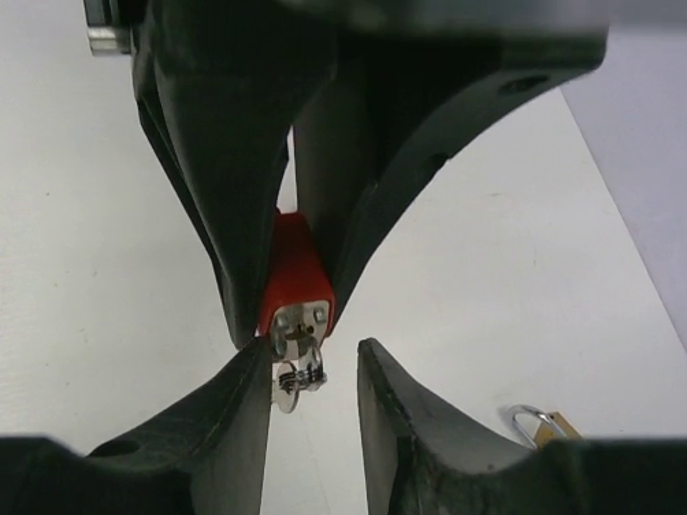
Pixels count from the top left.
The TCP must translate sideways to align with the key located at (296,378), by 0.5 cm left.
